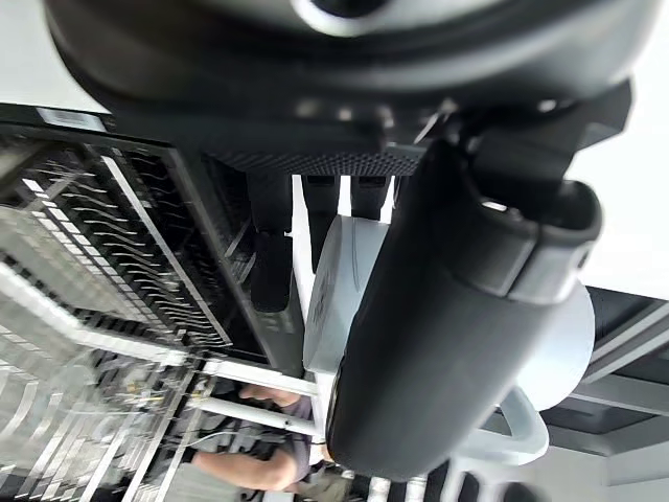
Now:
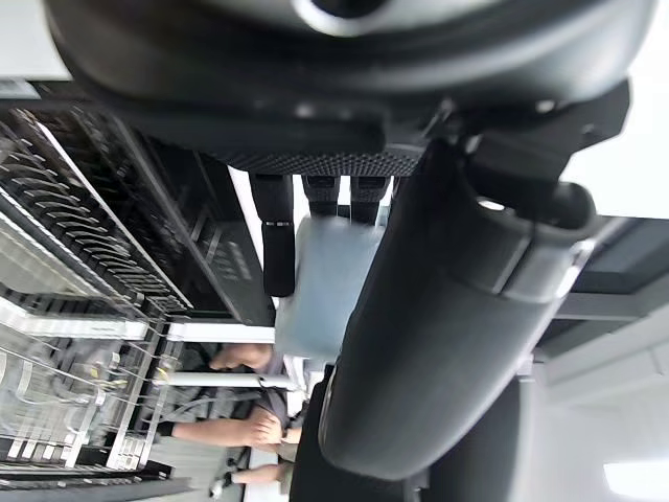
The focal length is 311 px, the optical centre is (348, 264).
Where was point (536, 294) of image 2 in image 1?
on the gripper
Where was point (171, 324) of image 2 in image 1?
[208, 361]
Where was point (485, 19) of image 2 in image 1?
on the gripper
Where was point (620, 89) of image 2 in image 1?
on the gripper
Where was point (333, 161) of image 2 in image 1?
on the gripper
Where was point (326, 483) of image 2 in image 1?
out of view
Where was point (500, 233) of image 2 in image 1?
on the gripper
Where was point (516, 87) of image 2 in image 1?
on the gripper
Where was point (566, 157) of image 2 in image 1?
on the gripper
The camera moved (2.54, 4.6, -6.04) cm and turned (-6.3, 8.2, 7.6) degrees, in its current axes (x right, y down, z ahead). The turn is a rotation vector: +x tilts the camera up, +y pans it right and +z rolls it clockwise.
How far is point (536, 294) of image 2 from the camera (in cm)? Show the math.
In image 1: it moves with the camera, so can't triangulate
Estimated depth ≈ 4.3 cm
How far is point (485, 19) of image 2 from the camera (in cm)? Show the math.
In image 1: it moves with the camera, so can't triangulate
Estimated depth ≈ 3.6 cm
